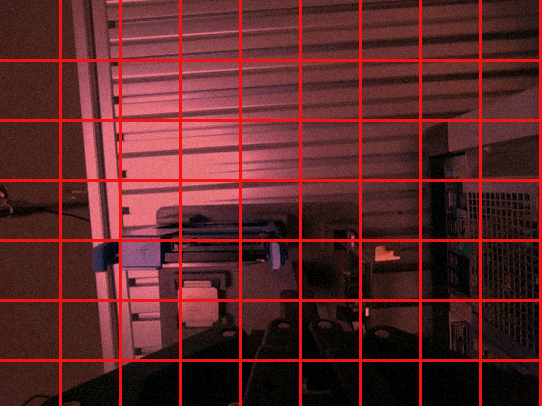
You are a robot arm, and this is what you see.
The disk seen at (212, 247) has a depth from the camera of 21 cm.
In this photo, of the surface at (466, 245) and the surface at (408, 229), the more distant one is the surface at (408, 229).
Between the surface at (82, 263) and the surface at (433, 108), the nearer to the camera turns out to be the surface at (433, 108).
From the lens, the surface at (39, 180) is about 121 cm away.
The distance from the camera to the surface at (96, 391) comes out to 7 cm.
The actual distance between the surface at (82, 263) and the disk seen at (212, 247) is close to 122 cm.
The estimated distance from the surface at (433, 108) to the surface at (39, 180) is 133 cm.
